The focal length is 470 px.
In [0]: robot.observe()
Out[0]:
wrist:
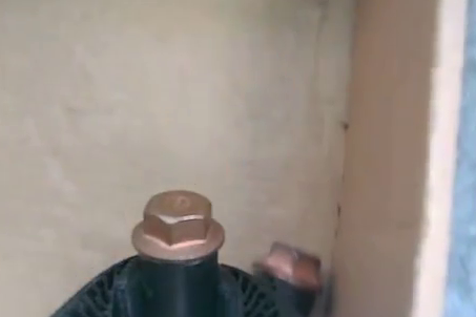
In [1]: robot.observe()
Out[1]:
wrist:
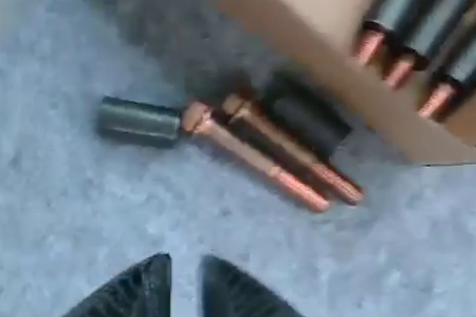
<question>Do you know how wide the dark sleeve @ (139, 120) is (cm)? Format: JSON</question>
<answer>{"value_cm": 1.5}</answer>
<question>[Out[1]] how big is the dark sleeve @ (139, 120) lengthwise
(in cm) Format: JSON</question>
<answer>{"value_cm": 3.8}</answer>
